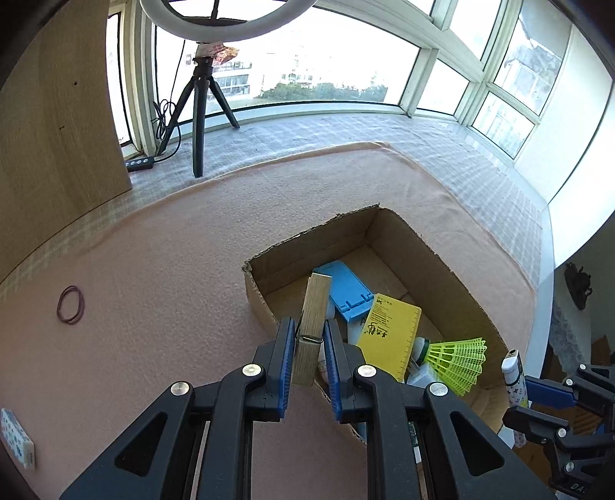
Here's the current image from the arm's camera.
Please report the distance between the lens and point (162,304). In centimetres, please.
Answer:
20.4cm.
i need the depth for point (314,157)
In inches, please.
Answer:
15.7in.
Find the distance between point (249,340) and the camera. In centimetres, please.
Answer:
20.4cm.
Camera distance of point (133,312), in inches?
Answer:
7.5in.
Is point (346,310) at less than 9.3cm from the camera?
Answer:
No.
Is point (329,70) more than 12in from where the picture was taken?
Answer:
Yes.
